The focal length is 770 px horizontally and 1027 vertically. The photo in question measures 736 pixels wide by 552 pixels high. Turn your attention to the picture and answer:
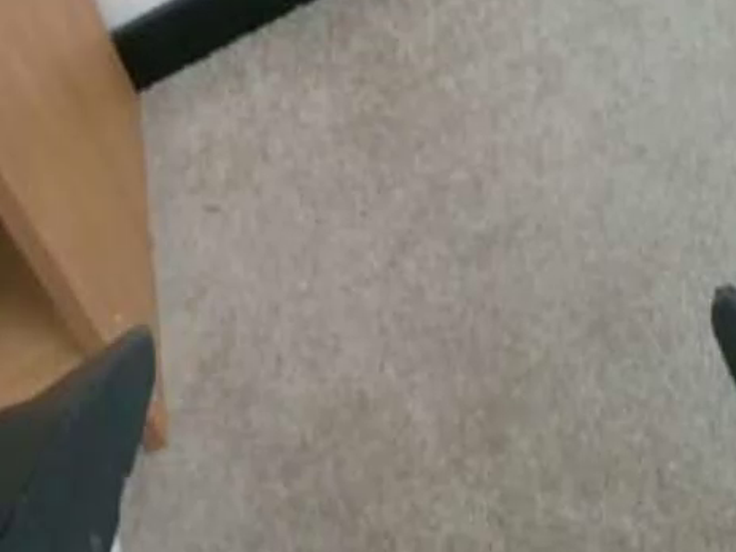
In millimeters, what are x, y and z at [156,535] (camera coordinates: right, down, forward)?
(-132, 122, 486)

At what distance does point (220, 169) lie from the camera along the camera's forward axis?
0.659 meters

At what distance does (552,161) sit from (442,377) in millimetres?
161

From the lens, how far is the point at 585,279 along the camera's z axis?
507 mm

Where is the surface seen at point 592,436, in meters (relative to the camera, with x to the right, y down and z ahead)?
(0.131, 0.070, 0.449)

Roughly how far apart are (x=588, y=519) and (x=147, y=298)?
335mm

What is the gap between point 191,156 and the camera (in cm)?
67.6

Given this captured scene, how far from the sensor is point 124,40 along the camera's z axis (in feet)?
2.421

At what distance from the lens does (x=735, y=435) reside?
0.428 m

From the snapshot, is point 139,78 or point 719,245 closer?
point 719,245

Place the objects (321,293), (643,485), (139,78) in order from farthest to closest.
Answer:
(139,78) > (321,293) > (643,485)

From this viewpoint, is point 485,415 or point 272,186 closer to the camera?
point 485,415

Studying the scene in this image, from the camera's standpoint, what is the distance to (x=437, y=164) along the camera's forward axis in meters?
0.595

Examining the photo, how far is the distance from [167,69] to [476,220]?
35.8 cm

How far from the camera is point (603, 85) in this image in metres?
0.596

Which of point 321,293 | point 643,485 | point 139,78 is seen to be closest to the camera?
point 643,485

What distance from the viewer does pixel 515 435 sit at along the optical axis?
460mm

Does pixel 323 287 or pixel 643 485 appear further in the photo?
pixel 323 287

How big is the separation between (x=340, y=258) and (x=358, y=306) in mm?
40

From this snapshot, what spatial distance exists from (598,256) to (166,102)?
0.422 m

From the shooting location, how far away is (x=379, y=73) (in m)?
0.669

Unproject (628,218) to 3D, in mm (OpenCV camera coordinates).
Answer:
(179, -29, 523)

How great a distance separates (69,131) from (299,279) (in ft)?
0.585
